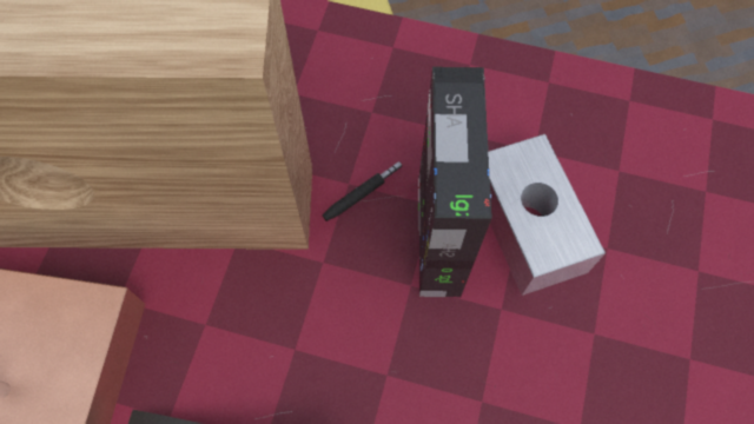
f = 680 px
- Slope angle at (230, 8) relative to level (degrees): 0
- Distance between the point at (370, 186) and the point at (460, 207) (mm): 119
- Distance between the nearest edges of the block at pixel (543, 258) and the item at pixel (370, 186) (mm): 39
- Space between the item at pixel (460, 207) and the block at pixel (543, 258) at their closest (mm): 7
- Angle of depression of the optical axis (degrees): 67
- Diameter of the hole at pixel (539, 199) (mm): 19
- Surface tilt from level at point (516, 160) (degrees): 0
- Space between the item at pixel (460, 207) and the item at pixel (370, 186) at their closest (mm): 11
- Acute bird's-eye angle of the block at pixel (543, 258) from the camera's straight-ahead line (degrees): 19
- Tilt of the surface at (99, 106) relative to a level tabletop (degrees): 90
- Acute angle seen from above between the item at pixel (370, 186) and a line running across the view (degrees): 38
